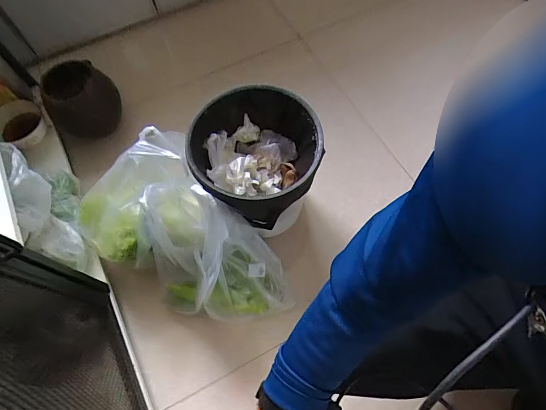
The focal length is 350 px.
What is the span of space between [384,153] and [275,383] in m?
0.730

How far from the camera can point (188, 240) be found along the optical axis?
0.775 m

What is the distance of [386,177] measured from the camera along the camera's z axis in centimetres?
93.0

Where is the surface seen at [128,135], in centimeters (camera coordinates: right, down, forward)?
(-45.6, -21.9, 111.5)

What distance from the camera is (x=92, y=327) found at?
0.671 m

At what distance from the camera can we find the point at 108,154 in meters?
1.102

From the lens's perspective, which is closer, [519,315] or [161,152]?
[519,315]

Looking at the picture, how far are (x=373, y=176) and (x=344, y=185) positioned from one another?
8.9 centimetres

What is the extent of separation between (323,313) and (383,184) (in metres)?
0.611

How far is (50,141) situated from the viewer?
3.137ft

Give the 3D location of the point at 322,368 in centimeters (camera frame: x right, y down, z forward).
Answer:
(5.3, 17.4, 37.6)

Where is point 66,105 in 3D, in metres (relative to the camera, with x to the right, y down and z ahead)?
(-0.550, -0.265, 0.938)

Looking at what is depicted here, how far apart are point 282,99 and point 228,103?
116mm

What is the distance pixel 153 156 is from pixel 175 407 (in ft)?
1.720

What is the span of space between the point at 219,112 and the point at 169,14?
23.02 inches

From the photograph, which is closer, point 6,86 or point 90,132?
point 6,86

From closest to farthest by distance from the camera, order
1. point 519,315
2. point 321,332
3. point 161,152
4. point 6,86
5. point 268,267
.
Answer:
point 519,315 → point 321,332 → point 161,152 → point 268,267 → point 6,86

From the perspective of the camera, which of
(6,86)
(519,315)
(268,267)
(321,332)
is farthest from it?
(6,86)

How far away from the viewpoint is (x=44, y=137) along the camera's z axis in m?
0.944

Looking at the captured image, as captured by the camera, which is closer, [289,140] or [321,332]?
[321,332]

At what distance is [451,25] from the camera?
1.057 metres

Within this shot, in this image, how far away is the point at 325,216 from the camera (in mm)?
914

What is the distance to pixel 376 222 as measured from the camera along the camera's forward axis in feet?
1.191
